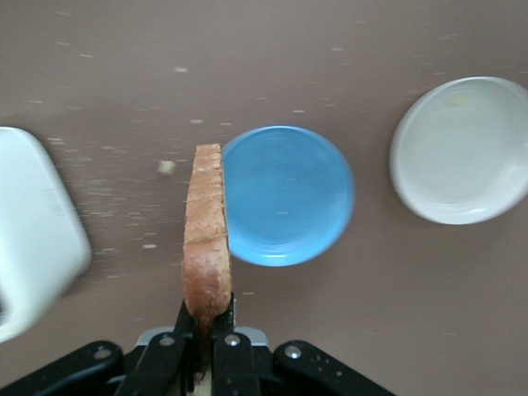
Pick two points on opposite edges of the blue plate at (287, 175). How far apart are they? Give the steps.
True size ≈ 19.5 cm
Edge pixels: (285, 126), (294, 264)
Size in pixels = √((294 − 285)² + (264 − 126)²) = 138 px
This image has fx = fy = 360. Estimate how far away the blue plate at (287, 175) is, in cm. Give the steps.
Depth = focal length × true size ÷ size in pixels = 360 × 19.5 ÷ 138 = 50.9 cm
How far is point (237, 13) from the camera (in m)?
0.456
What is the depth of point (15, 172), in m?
0.416
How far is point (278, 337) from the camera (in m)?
0.569
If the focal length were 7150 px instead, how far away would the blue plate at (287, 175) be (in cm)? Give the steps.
Depth = focal length × true size ÷ size in pixels = 7150 × 19.5 ÷ 138 = 1010.3 cm
